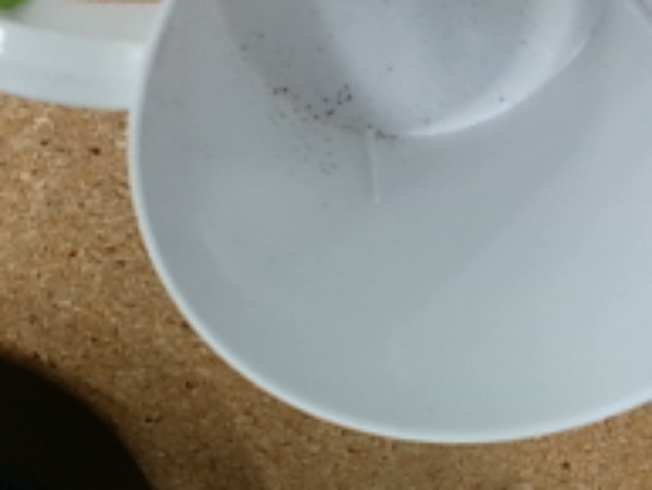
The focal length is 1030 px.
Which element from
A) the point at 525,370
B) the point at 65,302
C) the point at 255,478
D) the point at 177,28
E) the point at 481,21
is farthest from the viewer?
the point at 255,478

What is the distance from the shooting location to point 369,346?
0.422 ft

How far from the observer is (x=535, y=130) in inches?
6.64

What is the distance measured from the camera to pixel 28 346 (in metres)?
0.216

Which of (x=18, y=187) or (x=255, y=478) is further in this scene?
(x=255, y=478)

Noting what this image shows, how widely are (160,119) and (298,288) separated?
0.033 m

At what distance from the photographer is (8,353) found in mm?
216

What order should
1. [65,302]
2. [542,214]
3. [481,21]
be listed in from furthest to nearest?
[65,302] → [481,21] → [542,214]

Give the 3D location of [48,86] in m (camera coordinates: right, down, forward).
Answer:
(-0.027, -0.015, 0.102)

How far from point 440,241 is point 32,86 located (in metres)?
0.069

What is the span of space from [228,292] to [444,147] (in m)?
0.073

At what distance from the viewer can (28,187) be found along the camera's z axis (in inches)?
7.65

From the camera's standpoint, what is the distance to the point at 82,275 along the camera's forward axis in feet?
0.677

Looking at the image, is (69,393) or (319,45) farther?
(69,393)

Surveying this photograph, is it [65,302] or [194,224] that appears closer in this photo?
[194,224]

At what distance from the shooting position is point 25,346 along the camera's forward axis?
0.216 meters

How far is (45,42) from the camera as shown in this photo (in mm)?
101

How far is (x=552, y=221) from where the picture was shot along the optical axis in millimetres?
147

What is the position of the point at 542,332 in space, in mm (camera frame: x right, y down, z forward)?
(27, 11, 131)

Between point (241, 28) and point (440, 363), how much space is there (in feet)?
0.253

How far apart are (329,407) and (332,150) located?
0.065 m

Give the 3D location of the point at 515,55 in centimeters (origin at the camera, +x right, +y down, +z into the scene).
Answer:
(3.2, -3.2, 18.1)
